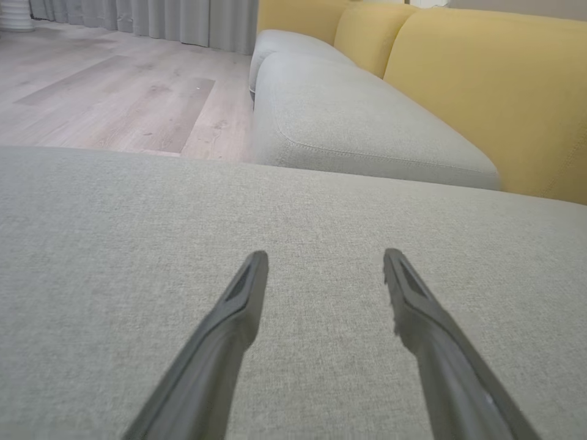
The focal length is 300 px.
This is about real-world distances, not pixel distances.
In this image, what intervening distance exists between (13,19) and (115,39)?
2.341 feet

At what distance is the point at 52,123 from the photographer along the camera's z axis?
1.232 metres

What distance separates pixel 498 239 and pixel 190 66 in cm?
266.0

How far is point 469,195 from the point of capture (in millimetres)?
401

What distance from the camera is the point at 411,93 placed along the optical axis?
121.0cm

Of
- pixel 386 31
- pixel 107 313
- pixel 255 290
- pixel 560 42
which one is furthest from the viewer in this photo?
pixel 386 31

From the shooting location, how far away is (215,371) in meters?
0.066

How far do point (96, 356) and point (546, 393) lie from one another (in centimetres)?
26.1

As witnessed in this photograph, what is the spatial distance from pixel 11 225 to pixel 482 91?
3.367ft

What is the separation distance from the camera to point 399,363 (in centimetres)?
16.9

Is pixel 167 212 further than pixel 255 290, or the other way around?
pixel 167 212

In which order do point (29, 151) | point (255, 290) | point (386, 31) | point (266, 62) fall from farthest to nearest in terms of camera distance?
point (386, 31), point (266, 62), point (29, 151), point (255, 290)

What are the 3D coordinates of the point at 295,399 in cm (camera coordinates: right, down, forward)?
(0.1, 9.2, 14.8)

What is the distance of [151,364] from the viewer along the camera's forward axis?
15.5 cm

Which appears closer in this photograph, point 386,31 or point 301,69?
point 301,69

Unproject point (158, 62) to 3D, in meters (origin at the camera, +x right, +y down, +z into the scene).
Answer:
(-1.008, -1.184, 2.364)

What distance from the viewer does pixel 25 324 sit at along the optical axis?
0.165m

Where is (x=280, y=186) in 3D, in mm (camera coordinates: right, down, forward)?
(-13, -37, 333)

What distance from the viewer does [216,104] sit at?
5.806 feet

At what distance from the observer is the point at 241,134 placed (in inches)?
57.15

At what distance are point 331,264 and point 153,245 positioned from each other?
0.132 metres

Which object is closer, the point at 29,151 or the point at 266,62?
the point at 29,151

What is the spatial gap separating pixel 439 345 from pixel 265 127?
686mm
